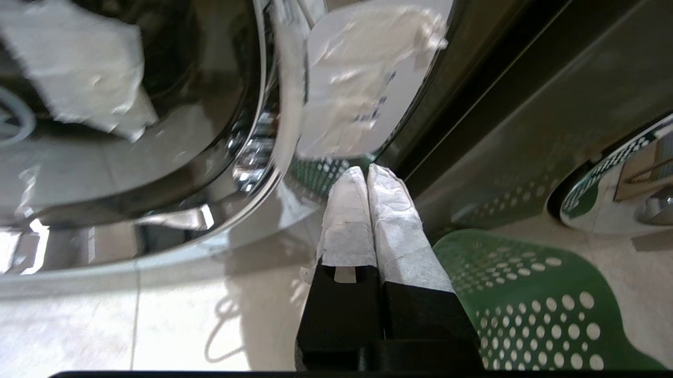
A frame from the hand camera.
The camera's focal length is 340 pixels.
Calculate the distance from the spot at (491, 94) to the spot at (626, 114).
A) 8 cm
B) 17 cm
A
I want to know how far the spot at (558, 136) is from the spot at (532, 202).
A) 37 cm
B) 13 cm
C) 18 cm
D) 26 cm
B
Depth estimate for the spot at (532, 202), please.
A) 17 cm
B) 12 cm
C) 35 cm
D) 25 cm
C
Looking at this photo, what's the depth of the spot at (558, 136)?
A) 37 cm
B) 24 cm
B
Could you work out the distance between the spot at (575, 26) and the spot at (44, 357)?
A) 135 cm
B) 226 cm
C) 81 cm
C
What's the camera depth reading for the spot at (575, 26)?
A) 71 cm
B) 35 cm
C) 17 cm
C
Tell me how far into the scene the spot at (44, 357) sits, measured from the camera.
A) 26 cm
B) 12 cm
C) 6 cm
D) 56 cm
D
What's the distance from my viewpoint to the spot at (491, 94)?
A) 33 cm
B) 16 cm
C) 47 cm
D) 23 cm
D
